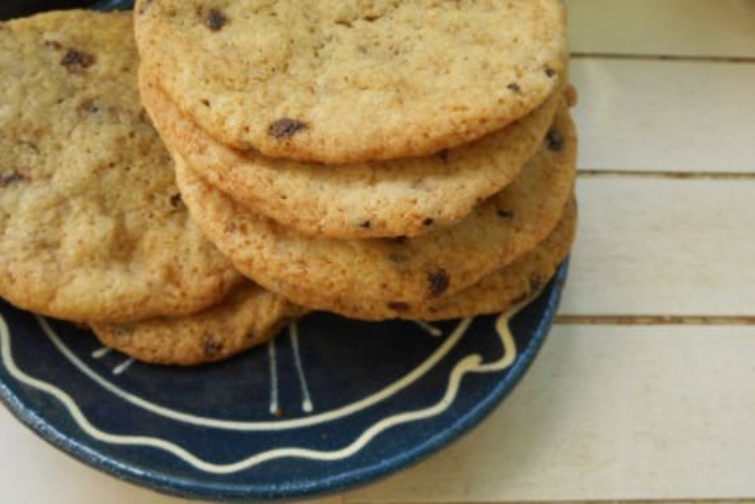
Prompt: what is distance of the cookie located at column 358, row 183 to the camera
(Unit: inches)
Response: 12 inches

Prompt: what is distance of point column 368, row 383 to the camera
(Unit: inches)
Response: 13 inches

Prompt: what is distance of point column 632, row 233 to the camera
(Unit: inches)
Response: 15 inches

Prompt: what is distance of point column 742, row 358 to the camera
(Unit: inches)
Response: 14 inches

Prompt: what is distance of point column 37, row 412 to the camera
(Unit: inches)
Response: 12 inches

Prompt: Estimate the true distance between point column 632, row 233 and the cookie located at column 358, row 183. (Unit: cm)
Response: 11 centimetres

